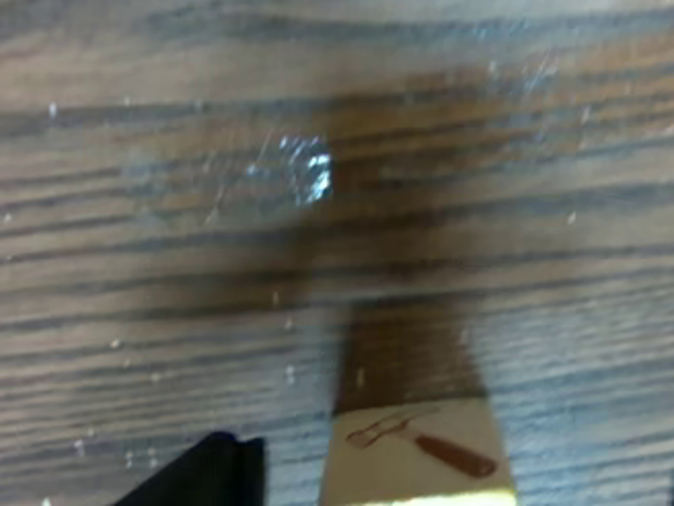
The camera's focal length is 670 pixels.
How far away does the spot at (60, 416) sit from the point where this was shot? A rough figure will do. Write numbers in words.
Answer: Thirteen centimetres
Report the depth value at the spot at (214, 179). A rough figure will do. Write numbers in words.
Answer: Twelve centimetres
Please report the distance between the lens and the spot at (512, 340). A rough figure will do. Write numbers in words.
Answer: Twelve centimetres
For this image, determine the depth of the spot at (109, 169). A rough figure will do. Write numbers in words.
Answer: Twelve centimetres
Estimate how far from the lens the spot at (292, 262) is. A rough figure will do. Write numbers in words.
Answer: Twelve centimetres
